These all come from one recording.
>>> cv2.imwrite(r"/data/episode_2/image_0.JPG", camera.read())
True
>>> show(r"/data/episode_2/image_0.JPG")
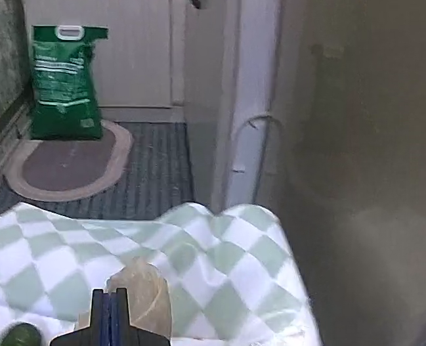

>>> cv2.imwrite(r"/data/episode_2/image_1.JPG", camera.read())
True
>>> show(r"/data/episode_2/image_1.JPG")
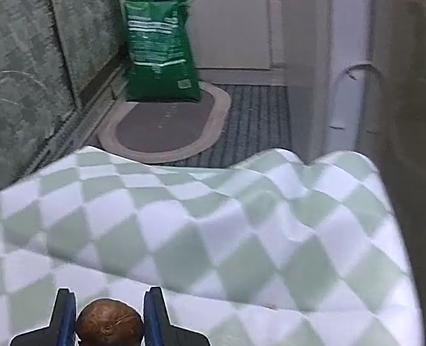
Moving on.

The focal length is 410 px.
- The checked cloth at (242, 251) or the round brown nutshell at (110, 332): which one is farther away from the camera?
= checked cloth
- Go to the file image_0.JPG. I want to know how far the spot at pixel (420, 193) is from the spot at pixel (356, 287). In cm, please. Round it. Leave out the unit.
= 12
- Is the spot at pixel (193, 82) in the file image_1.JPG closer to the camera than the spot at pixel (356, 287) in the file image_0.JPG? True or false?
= False.
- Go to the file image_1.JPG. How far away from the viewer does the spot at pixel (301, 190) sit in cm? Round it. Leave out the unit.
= 25
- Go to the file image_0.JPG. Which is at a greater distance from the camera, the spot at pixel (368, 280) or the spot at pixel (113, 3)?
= spot at pixel (113, 3)
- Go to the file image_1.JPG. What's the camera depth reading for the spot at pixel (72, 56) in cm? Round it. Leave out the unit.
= 109
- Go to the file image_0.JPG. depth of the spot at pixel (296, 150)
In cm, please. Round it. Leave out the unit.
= 49
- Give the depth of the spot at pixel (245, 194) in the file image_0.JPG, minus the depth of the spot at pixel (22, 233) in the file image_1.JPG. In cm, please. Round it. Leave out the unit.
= 45
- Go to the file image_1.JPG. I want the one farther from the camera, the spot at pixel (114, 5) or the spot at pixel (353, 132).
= spot at pixel (114, 5)
